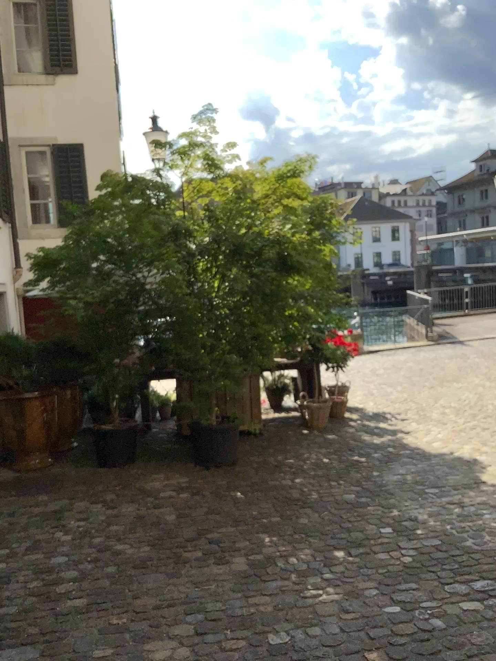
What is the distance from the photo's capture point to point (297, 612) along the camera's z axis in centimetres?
261

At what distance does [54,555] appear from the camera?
334cm

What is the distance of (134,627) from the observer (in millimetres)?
2539

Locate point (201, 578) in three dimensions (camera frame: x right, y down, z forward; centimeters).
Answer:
(-26, 134, 298)

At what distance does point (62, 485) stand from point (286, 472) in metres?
1.95

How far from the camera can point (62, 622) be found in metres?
2.60

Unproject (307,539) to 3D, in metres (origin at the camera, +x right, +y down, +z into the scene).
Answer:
(0.36, 1.30, 3.42)

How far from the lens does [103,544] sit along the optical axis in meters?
3.47

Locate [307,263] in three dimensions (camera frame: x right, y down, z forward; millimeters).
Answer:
(523, -584, 4965)

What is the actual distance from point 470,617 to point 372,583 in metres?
0.50

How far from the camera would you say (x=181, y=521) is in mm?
3797

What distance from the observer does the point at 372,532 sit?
137 inches

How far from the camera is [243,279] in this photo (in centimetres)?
475

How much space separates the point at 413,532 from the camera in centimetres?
346
